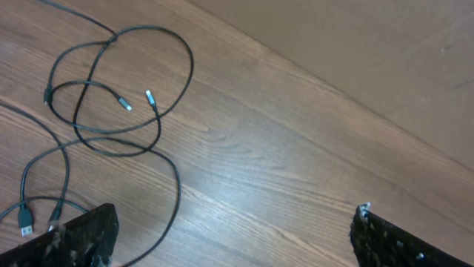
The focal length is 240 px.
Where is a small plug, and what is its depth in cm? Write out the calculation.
Pixel: (25, 216)
Edges: (24, 208), (27, 234)
Span in pixels = sqrt((27 - 24)^2 + (234 - 208)^2) = 26 px
Physical span ≈ 4.2 cm
Distance from the camera = focal length * physical span / span in pixels = 240 * 4.2 / 26 = 38.8 cm
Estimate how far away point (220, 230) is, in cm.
46.1
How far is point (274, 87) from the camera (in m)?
0.572
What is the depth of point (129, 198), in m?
0.430
